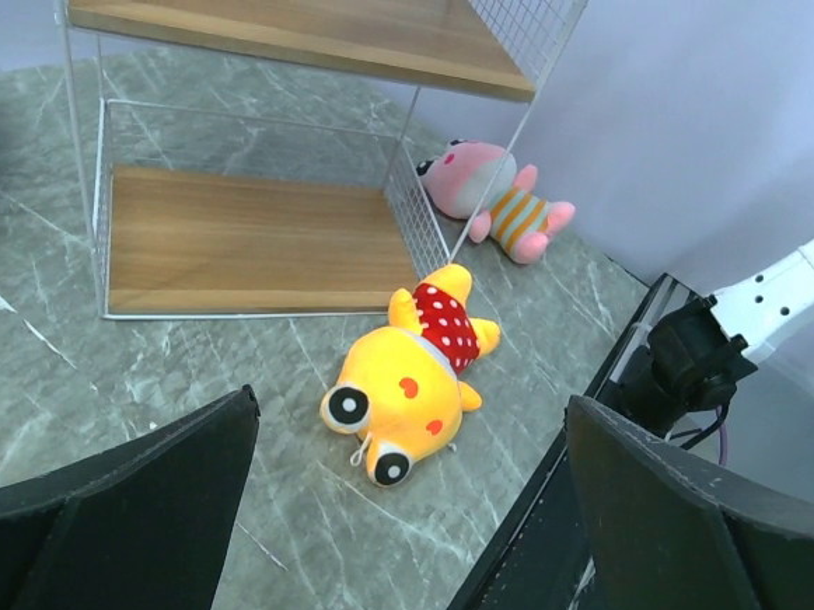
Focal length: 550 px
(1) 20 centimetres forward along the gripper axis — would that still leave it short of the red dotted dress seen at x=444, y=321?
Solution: yes
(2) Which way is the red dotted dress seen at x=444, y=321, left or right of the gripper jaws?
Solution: My answer: right.
